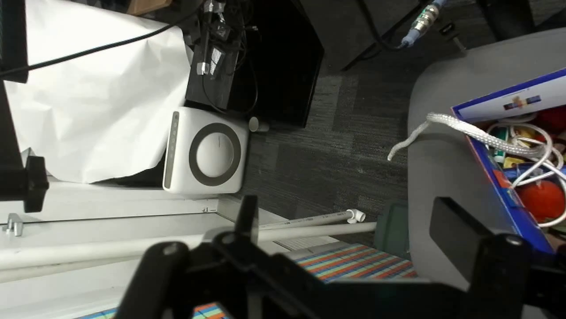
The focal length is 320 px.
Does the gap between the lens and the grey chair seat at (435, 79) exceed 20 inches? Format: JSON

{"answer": true}

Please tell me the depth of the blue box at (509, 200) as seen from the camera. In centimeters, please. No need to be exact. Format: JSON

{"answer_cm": 43}

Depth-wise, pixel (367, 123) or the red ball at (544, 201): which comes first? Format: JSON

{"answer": "red ball at (544, 201)"}

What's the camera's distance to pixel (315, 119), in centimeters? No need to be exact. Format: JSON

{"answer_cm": 166}

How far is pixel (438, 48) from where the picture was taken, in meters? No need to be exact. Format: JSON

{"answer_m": 1.25}

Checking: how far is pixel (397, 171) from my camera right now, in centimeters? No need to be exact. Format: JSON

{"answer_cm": 134}

